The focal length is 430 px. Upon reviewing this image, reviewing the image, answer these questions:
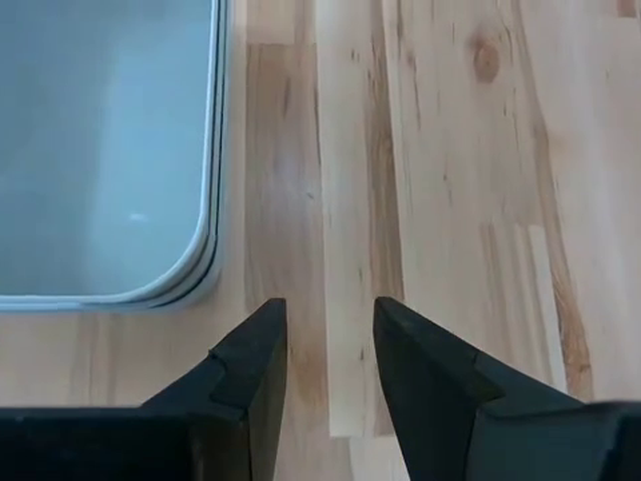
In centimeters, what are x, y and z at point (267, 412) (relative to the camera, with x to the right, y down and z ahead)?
(-0.9, 2.8, 7.0)

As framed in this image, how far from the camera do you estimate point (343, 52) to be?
27.4 cm

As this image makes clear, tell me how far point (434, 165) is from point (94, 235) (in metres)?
0.20

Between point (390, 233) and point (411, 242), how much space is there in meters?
0.01

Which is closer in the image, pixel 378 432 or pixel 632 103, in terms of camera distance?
pixel 378 432

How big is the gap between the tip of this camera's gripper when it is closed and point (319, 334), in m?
0.13

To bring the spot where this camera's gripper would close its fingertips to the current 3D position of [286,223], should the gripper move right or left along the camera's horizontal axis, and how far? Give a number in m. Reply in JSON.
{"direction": "left", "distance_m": 0.023}

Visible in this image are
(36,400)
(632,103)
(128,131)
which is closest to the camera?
(36,400)

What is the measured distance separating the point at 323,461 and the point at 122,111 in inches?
8.80

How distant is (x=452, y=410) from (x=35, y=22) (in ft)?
1.02

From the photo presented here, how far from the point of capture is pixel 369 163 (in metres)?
0.26

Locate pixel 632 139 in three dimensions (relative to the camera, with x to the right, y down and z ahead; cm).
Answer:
(19.8, -6.4, 28.5)

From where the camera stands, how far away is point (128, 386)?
21.5 centimetres

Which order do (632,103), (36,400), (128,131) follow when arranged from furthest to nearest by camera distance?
(632,103), (128,131), (36,400)

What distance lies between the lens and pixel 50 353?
0.21 m

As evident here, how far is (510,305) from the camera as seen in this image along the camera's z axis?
0.25 m

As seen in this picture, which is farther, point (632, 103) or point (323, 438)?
point (632, 103)

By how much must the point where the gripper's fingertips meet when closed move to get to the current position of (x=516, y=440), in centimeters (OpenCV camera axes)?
(1.9, 0.3, -5.8)

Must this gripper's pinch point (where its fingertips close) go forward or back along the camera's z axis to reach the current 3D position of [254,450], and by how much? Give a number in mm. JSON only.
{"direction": "back", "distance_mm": 49}

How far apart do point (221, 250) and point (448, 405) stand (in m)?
0.19

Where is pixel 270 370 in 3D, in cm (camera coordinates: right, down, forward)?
(-0.8, 2.2, 7.1)

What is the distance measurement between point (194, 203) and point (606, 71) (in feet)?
0.92

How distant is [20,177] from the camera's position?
0.758 feet

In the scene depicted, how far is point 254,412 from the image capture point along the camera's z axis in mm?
60

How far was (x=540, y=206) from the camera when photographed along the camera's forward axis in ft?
0.87

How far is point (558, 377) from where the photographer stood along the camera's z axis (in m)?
0.24

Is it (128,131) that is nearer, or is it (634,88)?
(128,131)
